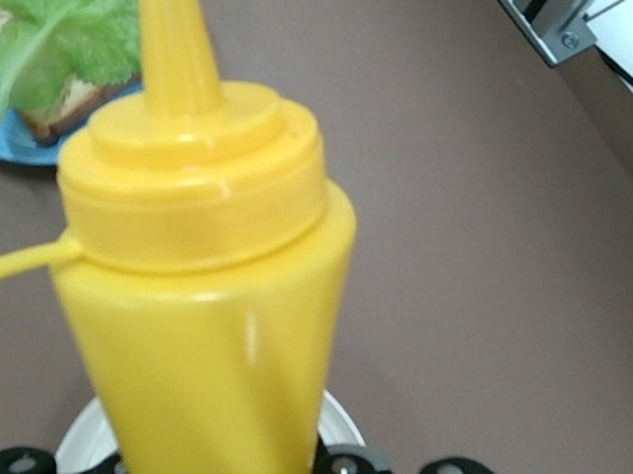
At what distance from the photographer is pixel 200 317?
3.18 inches

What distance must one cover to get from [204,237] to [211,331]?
0.01 m

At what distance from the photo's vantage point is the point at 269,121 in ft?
0.27

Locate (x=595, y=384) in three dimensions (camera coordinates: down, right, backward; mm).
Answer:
(96, 181, -412)

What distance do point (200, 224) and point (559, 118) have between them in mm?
422

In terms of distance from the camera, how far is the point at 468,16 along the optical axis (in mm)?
458

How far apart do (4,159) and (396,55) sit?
289 millimetres

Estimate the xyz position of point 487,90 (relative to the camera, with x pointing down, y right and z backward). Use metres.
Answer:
(-0.107, 0.124, -0.447)

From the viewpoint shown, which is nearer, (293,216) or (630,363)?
(293,216)

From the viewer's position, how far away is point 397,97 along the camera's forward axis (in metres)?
0.44

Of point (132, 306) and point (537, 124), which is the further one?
point (537, 124)

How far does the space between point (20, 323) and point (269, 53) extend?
25.1 cm

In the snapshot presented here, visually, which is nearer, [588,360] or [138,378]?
[138,378]

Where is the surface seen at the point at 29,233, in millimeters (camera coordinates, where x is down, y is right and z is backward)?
(-2, -194, -416)

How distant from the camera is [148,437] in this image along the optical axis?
8.9cm

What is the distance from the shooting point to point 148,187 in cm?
7.6

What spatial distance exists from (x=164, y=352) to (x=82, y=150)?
0.03 m

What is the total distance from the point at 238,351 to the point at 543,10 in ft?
1.38

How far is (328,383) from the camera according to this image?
407 mm

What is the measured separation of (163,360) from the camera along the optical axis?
0.08 m

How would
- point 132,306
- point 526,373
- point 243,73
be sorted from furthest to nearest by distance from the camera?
1. point 243,73
2. point 526,373
3. point 132,306

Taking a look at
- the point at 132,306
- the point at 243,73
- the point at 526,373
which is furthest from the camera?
the point at 243,73

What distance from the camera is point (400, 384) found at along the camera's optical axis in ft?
1.34
